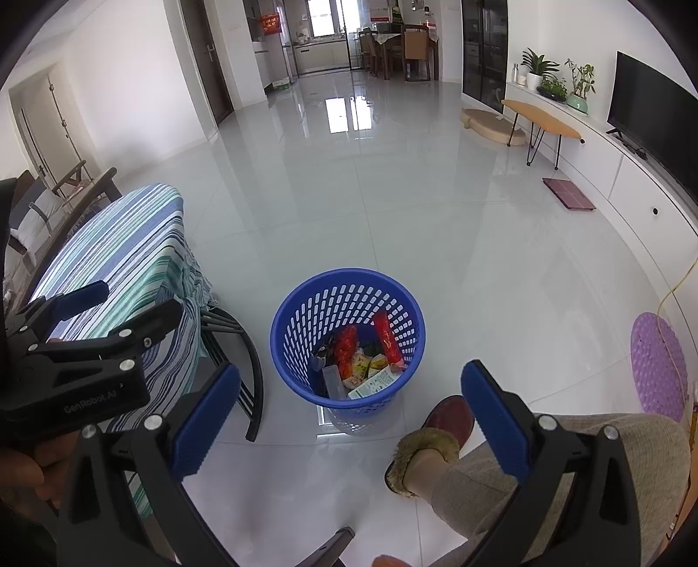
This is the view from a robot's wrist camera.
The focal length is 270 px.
(1) Pixel (272, 208) or pixel (569, 385): which one is farther away from the camera?
A) pixel (272, 208)
B) pixel (569, 385)
Solution: A
(2) Which lies at the greater depth: pixel (502, 86) or pixel (341, 407)?
A) pixel (502, 86)
B) pixel (341, 407)
Solution: A
(3) Is pixel (295, 400) out past 0.36m from the camera?
A) No
B) Yes
Solution: B
(4) Would you say pixel (521, 307) sits under 2m away from the camera?
A) No
B) Yes
Solution: B
(5) Pixel (183, 419): less than 0.03m from camera?
A) Yes
B) No
Solution: B
(6) Straight-line distance, pixel (521, 307) to pixel (569, 385)?
A) 0.54m
B) 0.15m
C) 1.04m
D) 0.28m
Solution: D
